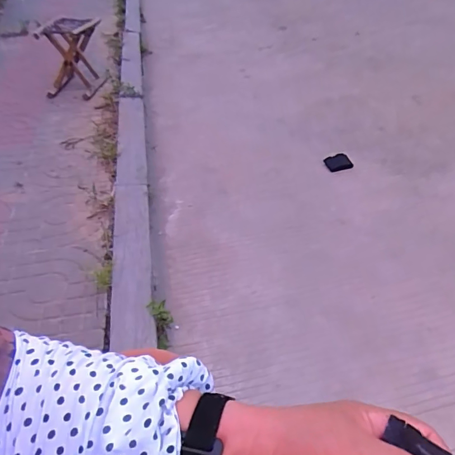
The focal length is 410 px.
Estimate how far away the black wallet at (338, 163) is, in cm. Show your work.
Opposite edges: (325, 165), (350, 159)
Actual span ≈ 10.2 cm
Span in pixels = √((350 − 325)² + (165 − 159)²) = 26 px
Distance = focal length × actual span ÷ span in pixels = 410 × 10.2 ÷ 26 = 160.8 cm
